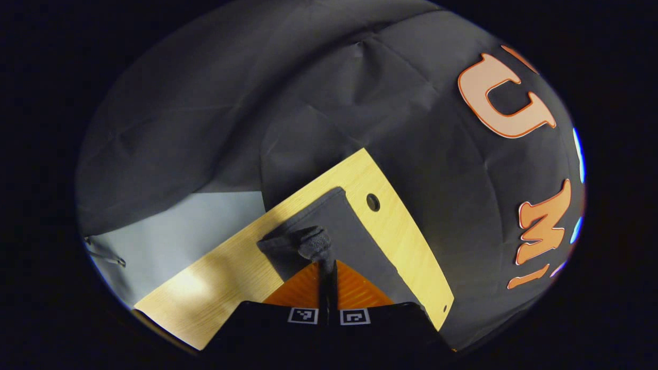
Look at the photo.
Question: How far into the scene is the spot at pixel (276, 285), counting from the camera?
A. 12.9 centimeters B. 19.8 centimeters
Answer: B

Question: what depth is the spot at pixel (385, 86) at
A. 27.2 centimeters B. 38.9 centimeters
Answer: B

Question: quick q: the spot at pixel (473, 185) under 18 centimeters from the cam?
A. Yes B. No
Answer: B

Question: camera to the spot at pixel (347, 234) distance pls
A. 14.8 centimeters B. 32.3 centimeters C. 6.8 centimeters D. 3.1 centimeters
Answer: B

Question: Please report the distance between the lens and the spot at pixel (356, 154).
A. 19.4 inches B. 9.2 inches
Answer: A

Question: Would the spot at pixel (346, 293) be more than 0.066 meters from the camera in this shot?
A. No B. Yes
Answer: B

